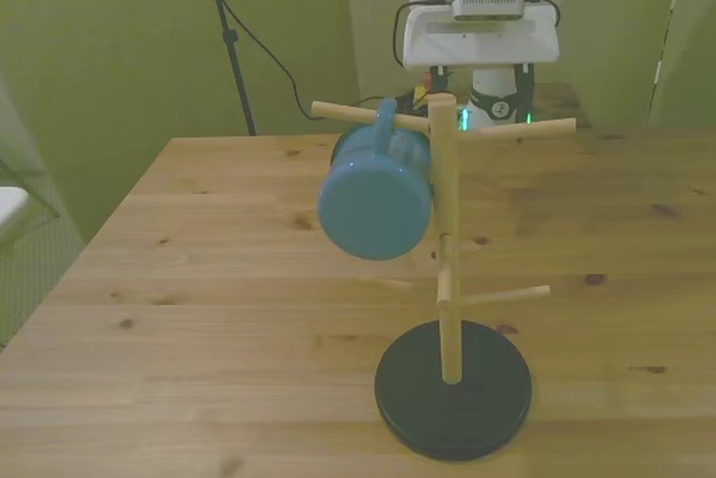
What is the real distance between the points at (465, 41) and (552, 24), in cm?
11.5
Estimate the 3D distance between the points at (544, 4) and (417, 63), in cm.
17.8
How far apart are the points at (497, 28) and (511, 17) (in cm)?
2.5
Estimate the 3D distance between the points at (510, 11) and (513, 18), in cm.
0.9
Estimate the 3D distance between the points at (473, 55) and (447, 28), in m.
0.047
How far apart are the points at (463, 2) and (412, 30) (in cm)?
7.7
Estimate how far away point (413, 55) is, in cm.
68.1
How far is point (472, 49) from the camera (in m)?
0.688
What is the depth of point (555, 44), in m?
0.697
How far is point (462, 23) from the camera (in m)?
0.694
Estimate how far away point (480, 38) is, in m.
0.691
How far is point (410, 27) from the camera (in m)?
0.680
